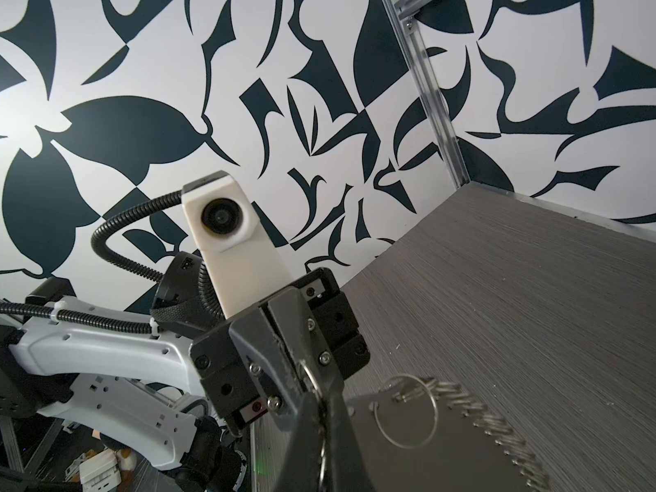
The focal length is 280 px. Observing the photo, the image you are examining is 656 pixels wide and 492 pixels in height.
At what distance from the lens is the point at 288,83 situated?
0.581m

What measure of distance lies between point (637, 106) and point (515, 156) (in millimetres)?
219

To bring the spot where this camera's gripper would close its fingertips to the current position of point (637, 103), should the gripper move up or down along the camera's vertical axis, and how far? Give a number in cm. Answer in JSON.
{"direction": "up", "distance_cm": 21.9}

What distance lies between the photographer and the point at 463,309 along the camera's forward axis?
1.577 feet

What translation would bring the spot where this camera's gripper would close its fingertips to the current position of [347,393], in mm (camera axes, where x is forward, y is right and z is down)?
(401, 36, 200)

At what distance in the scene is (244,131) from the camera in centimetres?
59.1

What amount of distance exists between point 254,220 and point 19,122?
0.633 meters

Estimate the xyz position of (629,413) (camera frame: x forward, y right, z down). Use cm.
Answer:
(29.1, 32.1, 16.7)

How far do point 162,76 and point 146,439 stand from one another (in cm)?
57.1

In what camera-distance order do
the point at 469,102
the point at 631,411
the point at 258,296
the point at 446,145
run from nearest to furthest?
1. the point at 258,296
2. the point at 631,411
3. the point at 469,102
4. the point at 446,145

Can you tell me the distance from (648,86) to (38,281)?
3.493 ft

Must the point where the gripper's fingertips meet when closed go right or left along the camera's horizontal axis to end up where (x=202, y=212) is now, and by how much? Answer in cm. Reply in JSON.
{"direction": "left", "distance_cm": 6.4}

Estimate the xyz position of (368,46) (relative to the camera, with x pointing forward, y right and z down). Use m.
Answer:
(0.598, 0.088, -0.404)

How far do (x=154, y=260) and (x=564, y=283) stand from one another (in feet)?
2.594

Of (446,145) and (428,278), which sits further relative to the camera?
(446,145)

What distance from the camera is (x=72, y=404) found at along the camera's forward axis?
31.9 centimetres

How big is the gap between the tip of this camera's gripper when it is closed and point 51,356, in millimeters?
338

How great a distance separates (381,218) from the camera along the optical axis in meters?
0.764

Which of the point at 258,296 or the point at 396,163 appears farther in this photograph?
the point at 396,163

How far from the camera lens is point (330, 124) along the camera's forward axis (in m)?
0.634

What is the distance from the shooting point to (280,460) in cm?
48.2

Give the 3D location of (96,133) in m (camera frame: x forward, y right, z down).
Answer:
(0.521, -0.438, -0.201)

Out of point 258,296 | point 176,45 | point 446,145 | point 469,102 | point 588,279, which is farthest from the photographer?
point 446,145

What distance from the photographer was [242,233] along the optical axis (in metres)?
0.155

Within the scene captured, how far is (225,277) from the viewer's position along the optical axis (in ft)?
0.536

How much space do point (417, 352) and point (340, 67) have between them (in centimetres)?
56.4

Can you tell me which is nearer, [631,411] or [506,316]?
[631,411]
